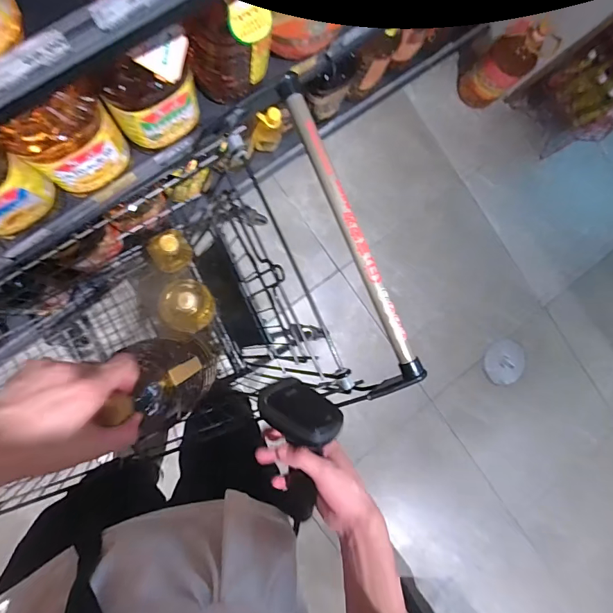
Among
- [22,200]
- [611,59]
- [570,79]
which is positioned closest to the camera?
[22,200]

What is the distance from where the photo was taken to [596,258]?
1533mm

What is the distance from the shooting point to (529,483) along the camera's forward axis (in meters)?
1.492

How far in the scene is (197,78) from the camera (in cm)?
78.3

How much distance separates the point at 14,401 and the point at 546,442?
169.0 cm

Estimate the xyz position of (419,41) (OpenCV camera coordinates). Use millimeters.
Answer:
(324, -761, 1147)

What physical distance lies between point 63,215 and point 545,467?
1.723 metres

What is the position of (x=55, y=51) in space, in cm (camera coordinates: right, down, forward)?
(-27.1, -27.6, 43.2)

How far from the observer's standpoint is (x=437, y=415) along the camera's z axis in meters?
1.473

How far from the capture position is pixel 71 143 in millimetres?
611

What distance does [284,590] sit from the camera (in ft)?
1.377

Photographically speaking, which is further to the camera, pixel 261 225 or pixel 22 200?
pixel 261 225

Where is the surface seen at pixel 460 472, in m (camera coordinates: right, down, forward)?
(0.568, 0.614, 1.475)

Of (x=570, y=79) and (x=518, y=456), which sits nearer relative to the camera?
(x=570, y=79)

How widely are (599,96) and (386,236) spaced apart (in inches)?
30.38

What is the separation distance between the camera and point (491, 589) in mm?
1450

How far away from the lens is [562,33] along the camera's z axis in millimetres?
1171

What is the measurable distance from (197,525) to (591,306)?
1.648 m

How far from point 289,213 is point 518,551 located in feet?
4.907

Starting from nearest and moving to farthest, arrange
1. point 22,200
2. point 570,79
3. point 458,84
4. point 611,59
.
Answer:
1. point 22,200
2. point 611,59
3. point 570,79
4. point 458,84

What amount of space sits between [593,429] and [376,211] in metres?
1.129

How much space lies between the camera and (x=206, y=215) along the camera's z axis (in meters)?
1.162

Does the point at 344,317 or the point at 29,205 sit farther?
the point at 344,317
